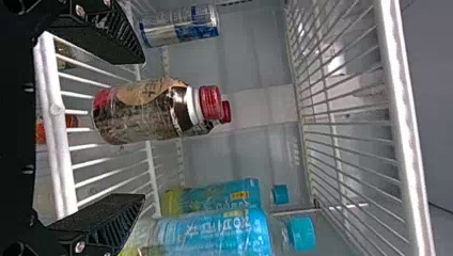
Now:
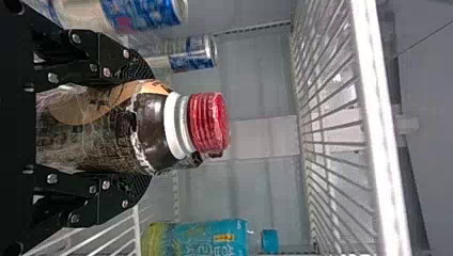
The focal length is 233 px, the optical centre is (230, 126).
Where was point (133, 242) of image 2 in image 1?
[153, 206]
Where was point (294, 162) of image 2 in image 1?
[292, 128]
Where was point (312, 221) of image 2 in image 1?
[312, 180]
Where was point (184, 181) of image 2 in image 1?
[188, 153]
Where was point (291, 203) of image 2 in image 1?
[290, 166]
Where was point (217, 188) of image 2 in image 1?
[220, 157]
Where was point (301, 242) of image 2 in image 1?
[300, 202]
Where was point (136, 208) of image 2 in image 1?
[153, 172]
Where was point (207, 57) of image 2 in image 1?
[213, 25]
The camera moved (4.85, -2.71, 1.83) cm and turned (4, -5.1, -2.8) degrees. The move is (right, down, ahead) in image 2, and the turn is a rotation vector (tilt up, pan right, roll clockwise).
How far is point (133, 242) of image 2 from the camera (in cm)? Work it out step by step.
Match in image 1: (153, 206)
Lens distortion: small
With the camera's turn undone = (153, 206) rotated by (-4, 5.1, 2.8) degrees = (170, 219)
Disparity in x = 170 - 133 = 37 px
Pixels from centre = 170 - 230 = -60 px
Depth = (focal length * move right - pixels from centre * move ahead) / disparity = (233 * 4.85 - (-60) * 1.83) / 37 = (1130.05 - (-109.8)) / 37 = 1239.85 / 37 = 33.5 cm
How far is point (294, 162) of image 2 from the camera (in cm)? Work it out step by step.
Match in image 1: (292, 128)
Lens distortion: small
With the camera's turn undone = (292, 128) rotated by (-4, 5.1, 2.8) degrees = (314, 148)
Disparity in x = 314 - 294 = 20 px
Pixels from centre = 314 - 230 = 84 px
Depth = (focal length * move right - pixels from centre * move ahead) / disparity = (233 * 4.85 - 84 * 1.83) / 20 = (1130.05 - 153.72) / 20 = 976.33 / 20 = 48.8 cm
